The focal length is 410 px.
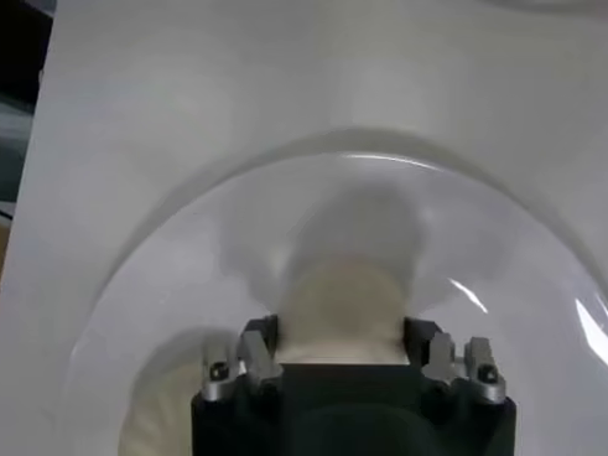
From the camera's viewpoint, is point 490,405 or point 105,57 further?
point 105,57

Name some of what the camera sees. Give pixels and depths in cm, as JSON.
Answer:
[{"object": "steamed baozi", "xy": [341, 307], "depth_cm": 22.6}]

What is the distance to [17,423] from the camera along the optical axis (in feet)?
0.800

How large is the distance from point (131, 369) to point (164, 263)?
0.064m

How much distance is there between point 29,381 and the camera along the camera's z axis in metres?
0.246

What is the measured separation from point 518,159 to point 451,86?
0.063 meters

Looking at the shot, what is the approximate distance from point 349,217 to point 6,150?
0.832m

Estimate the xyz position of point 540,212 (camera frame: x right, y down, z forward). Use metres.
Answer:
(0.148, -0.010, 0.247)

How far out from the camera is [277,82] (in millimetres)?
260

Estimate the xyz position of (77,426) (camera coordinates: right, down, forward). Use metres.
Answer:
(-0.125, 0.110, 0.228)

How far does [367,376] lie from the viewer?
0.158 meters

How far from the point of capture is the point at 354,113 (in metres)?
0.256

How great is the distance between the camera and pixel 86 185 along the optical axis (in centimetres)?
25.7

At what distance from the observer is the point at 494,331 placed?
0.233m

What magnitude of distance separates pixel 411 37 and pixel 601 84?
0.127 m

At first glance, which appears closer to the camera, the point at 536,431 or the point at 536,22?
the point at 536,431

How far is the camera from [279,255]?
238 mm
